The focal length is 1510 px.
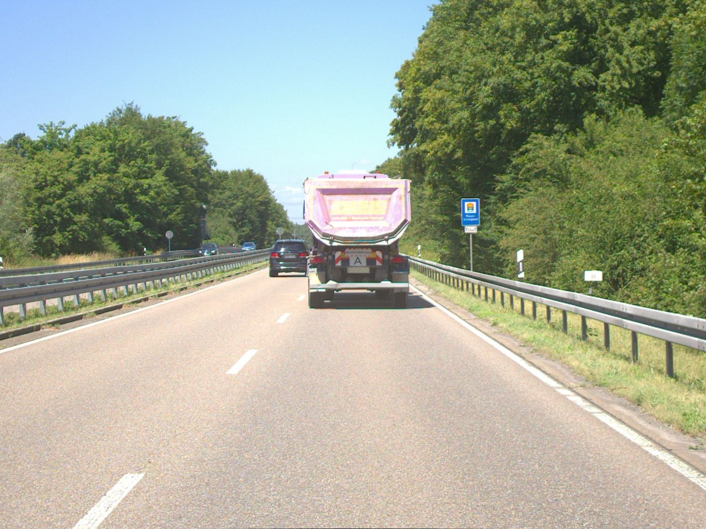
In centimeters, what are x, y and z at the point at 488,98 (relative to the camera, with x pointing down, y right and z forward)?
(-611, 500, 5578)

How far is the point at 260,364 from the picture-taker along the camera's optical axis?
19.3 meters

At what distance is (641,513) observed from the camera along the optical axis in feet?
27.8

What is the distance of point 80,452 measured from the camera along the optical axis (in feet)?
36.4

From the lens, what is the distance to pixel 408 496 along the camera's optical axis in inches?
358

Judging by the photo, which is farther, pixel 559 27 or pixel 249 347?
pixel 559 27

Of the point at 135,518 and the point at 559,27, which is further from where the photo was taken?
the point at 559,27

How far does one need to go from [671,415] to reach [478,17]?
51345 millimetres

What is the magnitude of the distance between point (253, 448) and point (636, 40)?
1494 inches

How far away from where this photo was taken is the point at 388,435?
12009 mm

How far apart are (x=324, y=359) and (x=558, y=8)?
110ft

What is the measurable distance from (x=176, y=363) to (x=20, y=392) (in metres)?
3.84

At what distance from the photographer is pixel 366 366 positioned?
736 inches

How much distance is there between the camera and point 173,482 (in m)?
9.61

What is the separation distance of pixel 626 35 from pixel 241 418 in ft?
121

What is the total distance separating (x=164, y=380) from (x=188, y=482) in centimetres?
737

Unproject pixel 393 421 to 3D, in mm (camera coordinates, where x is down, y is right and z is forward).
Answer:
(1349, 351, 13103)

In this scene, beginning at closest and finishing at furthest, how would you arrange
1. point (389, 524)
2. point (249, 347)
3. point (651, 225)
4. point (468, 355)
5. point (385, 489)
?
point (389, 524) → point (385, 489) → point (468, 355) → point (249, 347) → point (651, 225)

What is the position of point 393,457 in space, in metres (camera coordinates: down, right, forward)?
(1.37, 0.29, 10.83)

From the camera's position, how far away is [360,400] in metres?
14.8

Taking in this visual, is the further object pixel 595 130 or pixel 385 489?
pixel 595 130

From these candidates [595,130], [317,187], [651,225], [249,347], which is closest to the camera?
[249,347]

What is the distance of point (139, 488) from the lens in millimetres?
9429
